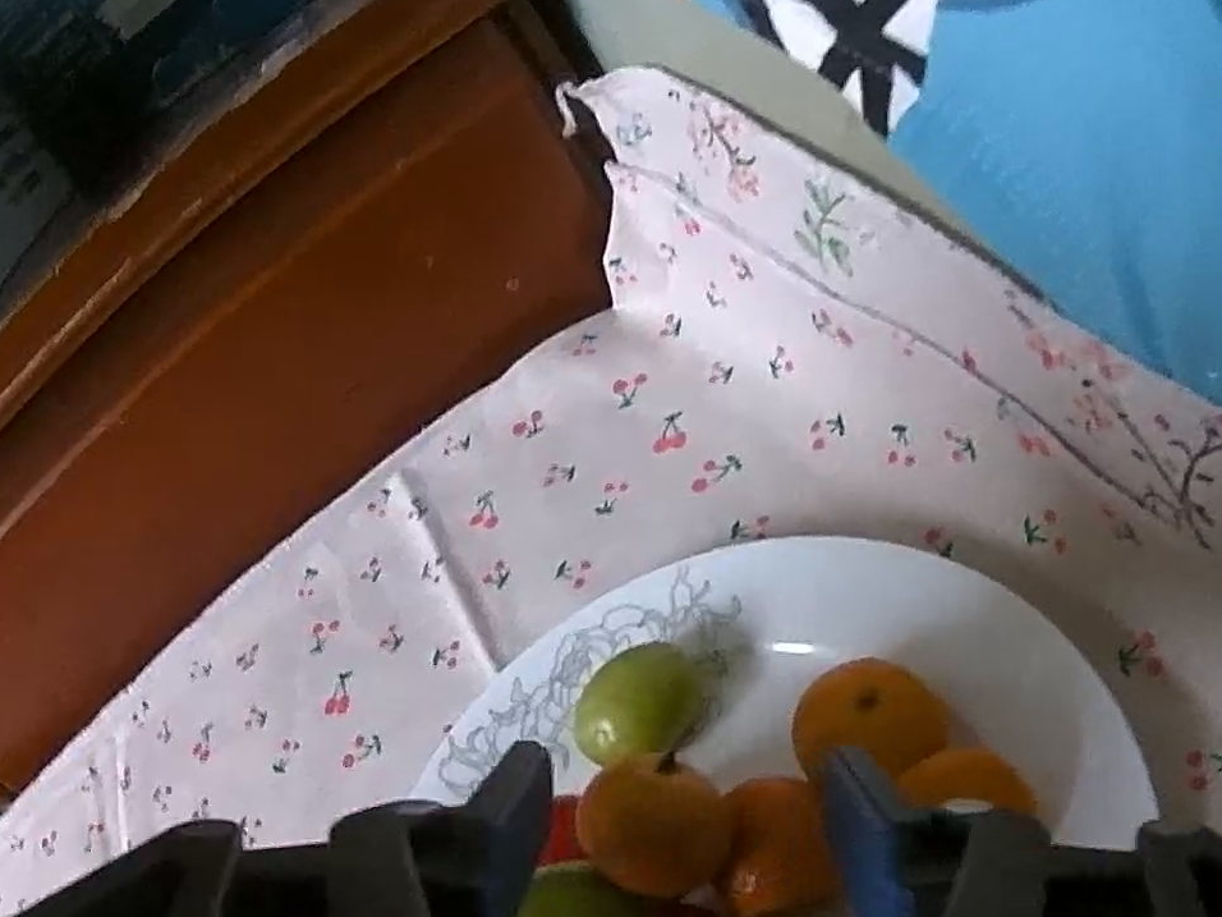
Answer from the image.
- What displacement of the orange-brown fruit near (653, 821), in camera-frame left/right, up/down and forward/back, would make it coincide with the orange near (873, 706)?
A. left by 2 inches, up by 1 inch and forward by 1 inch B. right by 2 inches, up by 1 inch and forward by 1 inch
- B
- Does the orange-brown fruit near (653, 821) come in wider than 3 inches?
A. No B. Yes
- A
